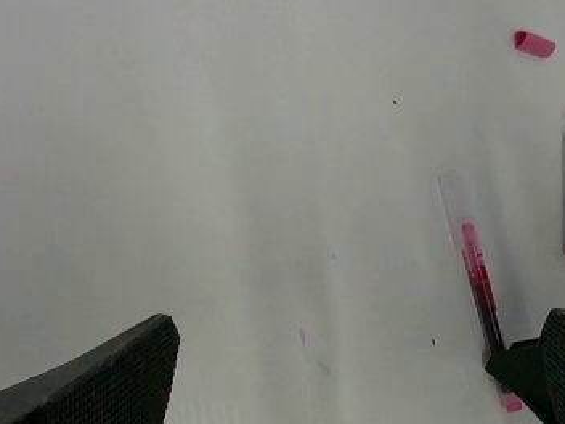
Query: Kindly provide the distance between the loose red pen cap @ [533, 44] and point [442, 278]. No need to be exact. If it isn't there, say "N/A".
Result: 19cm
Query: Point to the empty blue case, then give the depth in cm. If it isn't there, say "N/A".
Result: N/A
